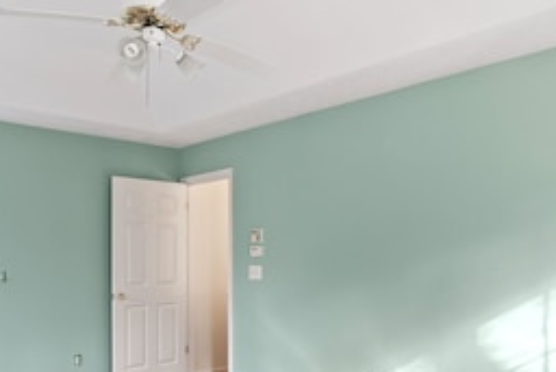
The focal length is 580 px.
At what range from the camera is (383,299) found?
14.3ft

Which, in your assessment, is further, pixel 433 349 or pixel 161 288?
pixel 161 288

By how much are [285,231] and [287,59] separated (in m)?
1.67

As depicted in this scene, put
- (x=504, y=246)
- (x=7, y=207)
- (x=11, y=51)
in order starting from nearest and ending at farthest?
(x=504, y=246), (x=11, y=51), (x=7, y=207)

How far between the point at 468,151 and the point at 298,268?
185 centimetres

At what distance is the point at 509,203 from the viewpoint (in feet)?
12.0

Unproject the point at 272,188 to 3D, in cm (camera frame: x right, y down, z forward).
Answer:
(-4, 5, 538)

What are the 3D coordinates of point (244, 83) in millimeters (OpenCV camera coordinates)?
(-259, -775, 4703)

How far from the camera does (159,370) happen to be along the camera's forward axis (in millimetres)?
5937

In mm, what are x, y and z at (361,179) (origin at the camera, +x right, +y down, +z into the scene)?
(671, -29, 4630)

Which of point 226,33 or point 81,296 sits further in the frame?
point 81,296

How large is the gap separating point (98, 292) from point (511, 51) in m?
4.25

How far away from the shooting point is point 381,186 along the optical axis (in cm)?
447

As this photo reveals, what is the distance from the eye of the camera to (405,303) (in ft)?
13.8

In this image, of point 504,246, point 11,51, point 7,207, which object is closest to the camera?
point 504,246

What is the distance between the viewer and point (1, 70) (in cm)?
454

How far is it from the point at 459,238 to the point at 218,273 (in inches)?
142

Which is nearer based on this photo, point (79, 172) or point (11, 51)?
point (11, 51)

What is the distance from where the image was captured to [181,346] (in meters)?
6.17

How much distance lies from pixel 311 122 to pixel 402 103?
949 mm

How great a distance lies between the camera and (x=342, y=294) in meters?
4.67

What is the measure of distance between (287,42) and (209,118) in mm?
1540

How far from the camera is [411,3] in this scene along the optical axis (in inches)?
133
